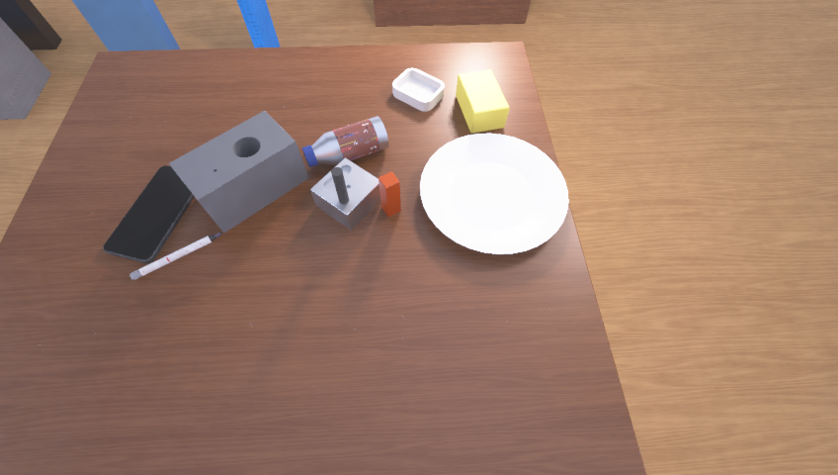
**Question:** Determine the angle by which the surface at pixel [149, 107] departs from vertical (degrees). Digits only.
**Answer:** 90

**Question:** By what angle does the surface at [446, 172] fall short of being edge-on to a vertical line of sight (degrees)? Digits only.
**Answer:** 70

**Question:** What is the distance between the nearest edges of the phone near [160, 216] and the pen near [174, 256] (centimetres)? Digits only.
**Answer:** 0.6

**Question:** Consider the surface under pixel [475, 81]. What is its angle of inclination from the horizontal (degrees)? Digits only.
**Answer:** 0

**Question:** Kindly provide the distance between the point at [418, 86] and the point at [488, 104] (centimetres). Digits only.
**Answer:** 14.2

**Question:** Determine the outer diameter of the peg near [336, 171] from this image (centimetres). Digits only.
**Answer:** 1.3

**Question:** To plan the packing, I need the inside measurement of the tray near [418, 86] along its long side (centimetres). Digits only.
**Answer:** 6.6

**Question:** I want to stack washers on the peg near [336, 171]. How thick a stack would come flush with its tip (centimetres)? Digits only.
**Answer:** 6.0

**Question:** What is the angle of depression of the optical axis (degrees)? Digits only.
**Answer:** 61

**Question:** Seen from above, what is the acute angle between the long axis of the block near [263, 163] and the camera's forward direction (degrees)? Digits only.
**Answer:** 46

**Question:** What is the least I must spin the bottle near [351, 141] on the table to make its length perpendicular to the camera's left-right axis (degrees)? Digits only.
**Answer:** 63

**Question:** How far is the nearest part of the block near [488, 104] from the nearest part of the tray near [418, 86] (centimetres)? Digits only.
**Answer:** 2.0

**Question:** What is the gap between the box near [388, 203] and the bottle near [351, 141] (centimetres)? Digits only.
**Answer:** 8.4

